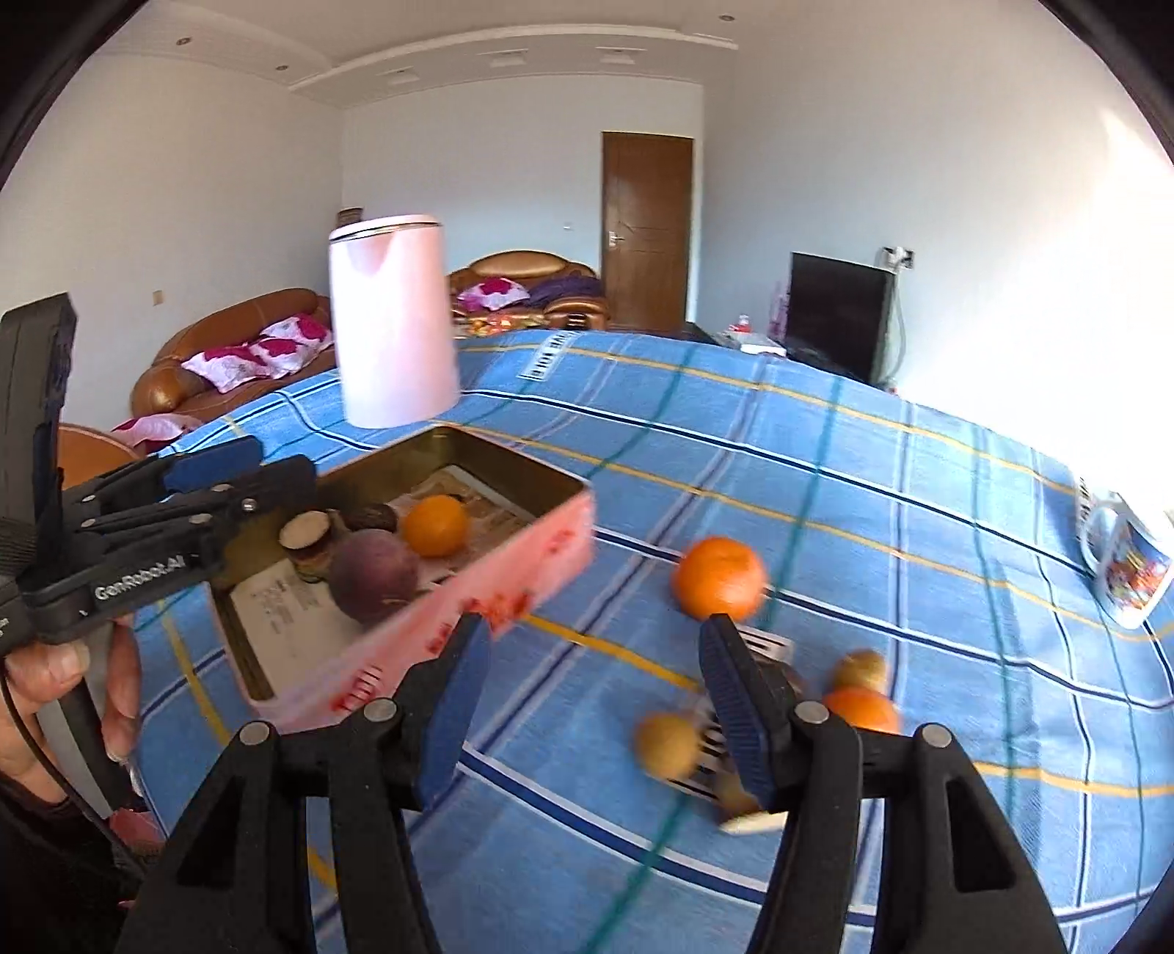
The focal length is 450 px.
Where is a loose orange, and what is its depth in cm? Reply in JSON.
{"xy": [720, 577], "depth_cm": 20.7}
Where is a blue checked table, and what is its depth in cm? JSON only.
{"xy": [918, 514], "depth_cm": 29.3}
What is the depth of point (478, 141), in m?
3.051
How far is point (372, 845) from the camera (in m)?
0.042
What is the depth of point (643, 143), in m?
3.209
